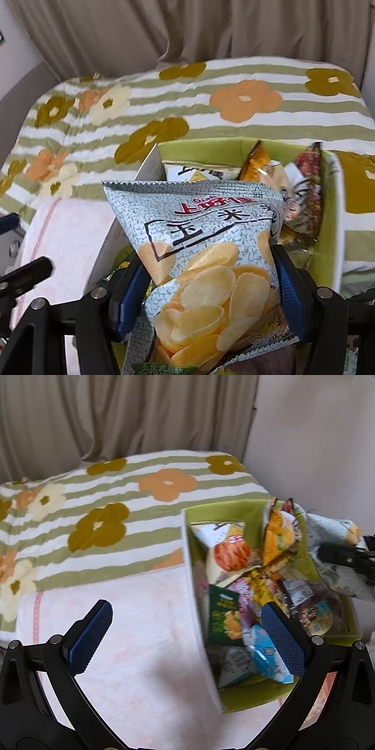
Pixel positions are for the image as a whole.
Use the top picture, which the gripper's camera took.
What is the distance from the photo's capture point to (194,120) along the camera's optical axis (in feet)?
2.65

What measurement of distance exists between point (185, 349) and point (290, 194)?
18.4cm

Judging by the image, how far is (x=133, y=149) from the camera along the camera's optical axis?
31.71 inches

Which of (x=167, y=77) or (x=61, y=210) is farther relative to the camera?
(x=167, y=77)

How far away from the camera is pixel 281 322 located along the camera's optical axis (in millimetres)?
84

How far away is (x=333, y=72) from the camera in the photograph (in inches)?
29.34

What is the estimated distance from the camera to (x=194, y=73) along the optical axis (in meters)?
1.00

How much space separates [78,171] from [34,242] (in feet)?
1.43

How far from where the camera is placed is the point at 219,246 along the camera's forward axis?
0.286 feet

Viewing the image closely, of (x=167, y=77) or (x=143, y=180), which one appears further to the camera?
(x=167, y=77)

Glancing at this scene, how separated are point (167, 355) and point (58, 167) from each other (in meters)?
1.05

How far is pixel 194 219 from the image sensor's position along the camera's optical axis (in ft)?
0.34

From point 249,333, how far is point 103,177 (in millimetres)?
759

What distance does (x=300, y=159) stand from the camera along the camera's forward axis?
0.22m

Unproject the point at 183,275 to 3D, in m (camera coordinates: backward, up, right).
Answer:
(-0.079, -0.033, -0.002)

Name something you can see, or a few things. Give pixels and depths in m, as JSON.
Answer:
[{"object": "potato chip bag", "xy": [206, 263], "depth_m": 0.081}]

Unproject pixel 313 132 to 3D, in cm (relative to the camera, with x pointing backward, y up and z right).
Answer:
(-60.5, 17.9, 39.9)

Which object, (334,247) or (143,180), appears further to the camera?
(143,180)
